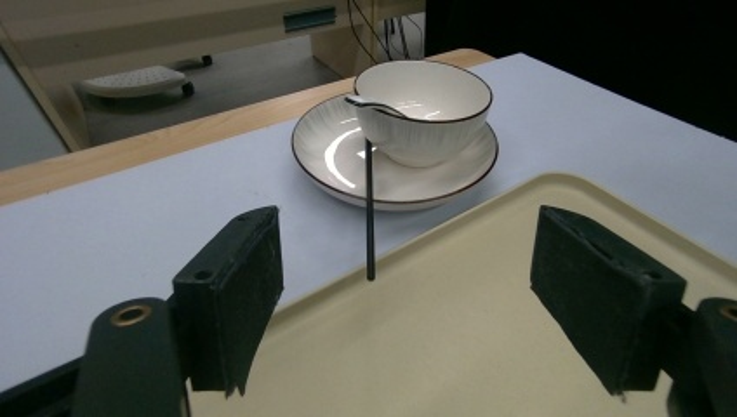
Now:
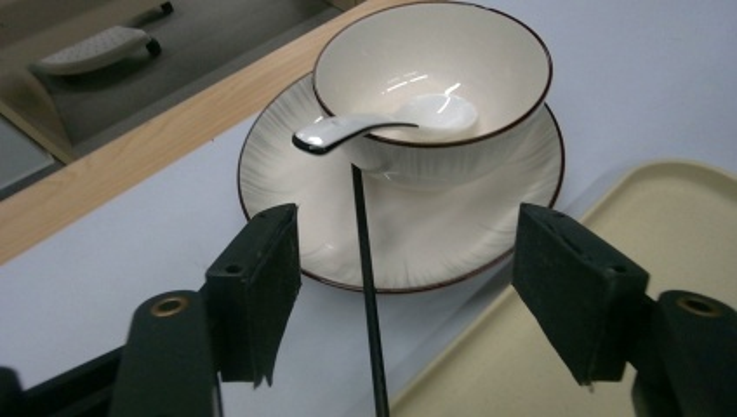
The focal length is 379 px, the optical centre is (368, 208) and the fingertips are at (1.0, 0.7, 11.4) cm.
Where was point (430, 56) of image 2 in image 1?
[424, 92]
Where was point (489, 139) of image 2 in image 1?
[451, 123]
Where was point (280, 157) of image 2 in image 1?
[318, 139]
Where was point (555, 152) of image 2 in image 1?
[492, 152]
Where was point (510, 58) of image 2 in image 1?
[471, 94]
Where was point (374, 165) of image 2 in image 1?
[382, 139]
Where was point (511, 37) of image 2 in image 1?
[471, 83]
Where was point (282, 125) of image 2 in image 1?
[321, 121]
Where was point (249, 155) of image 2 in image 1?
[300, 132]
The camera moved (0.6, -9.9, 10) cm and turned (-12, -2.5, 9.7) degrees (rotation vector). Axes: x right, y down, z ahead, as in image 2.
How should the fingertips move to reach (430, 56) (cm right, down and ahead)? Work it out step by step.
Same point in image 1: (424, 92)
Lens distortion: small
With the camera's turn undone = (424, 92) rotated by (12, 2.5, -9.7) degrees = (418, -14)
Disparity in y = -14 − 56 = -70 px
Pixels from centre = -14 − 208 = -222 px
Depth = (focal length × move down − pixels from centre × move ahead) / disparity = (379 × (-9.9) − (-222) × 10) / (-70) = (-3752.1 − (-2220)) / (-70) = -1532.1 / (-70) = 21.9 cm
Right of the camera = (x − centre x) × depth / focal length = (430 − 368) × 21.9 / 379 = 3.6 cm
Down from the camera = (y − centre y) × depth / focal length = (56 − 208) × 21.9 / 379 = -8.8 cm
Offset = (right, down, depth) − fingertips = (3.6, -8.8, 21.9) − (1.0, 0.7, 11.4) = (2.6, -9.5, 10.5) cm
Between the fingers? no
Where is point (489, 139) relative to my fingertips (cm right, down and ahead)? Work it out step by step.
Same point in image 1: (451, 123)
Lens distortion: small
With the camera's turn undone = (451, 123) rotated by (12, 2.5, -9.7) degrees = (452, 17)
Disparity in y = 17 − 139 = -122 px
Pixels from centre = 17 − 208 = -191 px
Depth = (focal length × move down − pixels from centre × move ahead) / disparity = (379 × (-9.9) − (-191) × 10) / (-122) = (-3752.1 − (-1910)) / (-122) = -1842.1 / (-122) = 15.1 cm
Right of the camera = (x − centre x) × depth / focal length = (489 − 368) × 15.1 / 379 = 4.8 cm
Down from the camera = (y − centre y) × depth / focal length = (139 − 208) × 15.1 / 379 = -2.7 cm
Offset = (right, down, depth) − fingertips = (4.8, -2.7, 15.1) − (1.0, 0.7, 11.4) = (3.8, -3.4, 3.7) cm
Between the fingers? no
